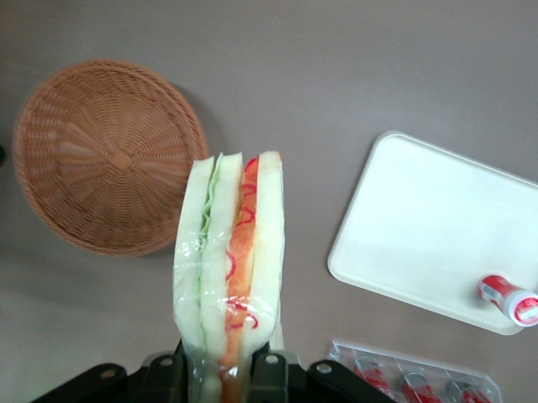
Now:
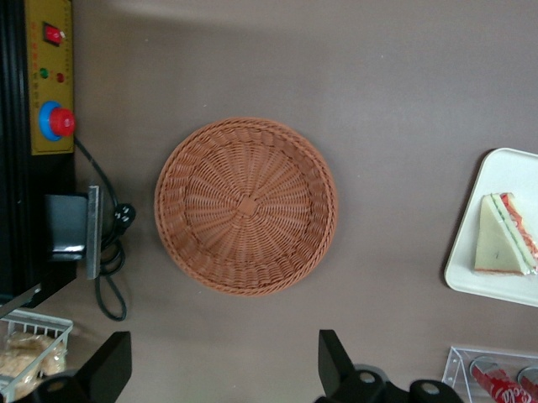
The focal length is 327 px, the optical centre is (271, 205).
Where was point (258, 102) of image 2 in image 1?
[145, 53]
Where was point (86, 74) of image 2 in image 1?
out of view
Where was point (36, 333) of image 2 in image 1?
out of view
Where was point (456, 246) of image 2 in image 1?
[343, 232]
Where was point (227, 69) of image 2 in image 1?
[114, 13]
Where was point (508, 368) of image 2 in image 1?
[391, 370]
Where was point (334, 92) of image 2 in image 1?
[225, 53]
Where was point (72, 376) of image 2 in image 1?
on the gripper
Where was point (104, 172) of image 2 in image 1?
out of view
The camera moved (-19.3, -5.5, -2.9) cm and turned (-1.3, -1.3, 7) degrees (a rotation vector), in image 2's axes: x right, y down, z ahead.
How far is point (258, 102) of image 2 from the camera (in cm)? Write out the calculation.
Same point in image 1: (145, 53)
Lens distortion: small
Corrected for the turn = (145, 53) rotated by (1.3, 1.3, -7) degrees = (134, 61)
Shift in x = 134 - 258 = -124 px
Pixels from centre = 134 - 271 = -137 px
Depth = (focal length * move right - pixels from centre * move ahead) / shift = (327 * (-19.3) - (-137) * (-2.9)) / (-124) = (-6311.1 - 397.3) / (-124) = -6708.4 / (-124) = 54.1 cm
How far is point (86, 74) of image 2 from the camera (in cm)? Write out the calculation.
Same point in image 1: out of view, so can't triangulate
Estimated depth: about 52.7 cm
